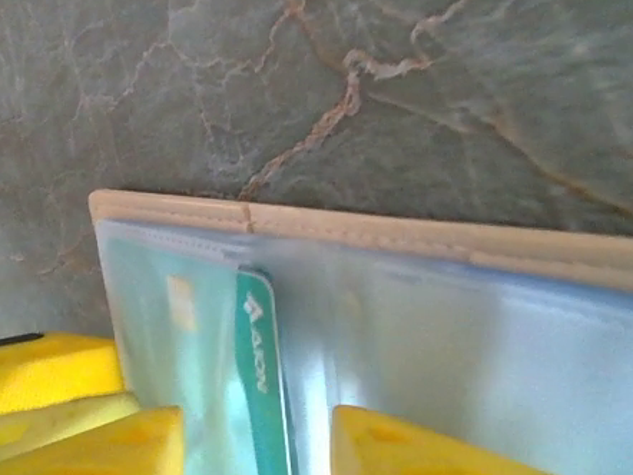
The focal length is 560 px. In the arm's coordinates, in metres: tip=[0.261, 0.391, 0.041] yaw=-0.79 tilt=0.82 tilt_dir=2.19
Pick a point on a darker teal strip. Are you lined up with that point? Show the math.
Darker teal strip: pixel (261, 371)
Spot straight below the gripper: (313, 398)
Gap right in the image ~ -0.011 m
Gap up in the image ~ 0.001 m
Image right, in the arm's axes = (cos(yaw), sin(yaw)) = (cos(-0.79), sin(-0.79)) = (0.704, -0.710)
Image up, in the arm's axes = (-sin(yaw), cos(yaw)) = (0.710, 0.704)
Move = gap right * image right + gap up * image up = -0.011 * (0.704, -0.710) + 0.001 * (0.710, 0.704) = (-0.007, 0.009) m
Goal = tip + move = (0.261, 0.391) + (-0.007, 0.009) = (0.254, 0.400) m
Distance to move = sqrt((-0.007)**2 + 0.009**2) = 0.011 m
Lined up (within 0.02 m)? 0.011 < 0.02, so yes
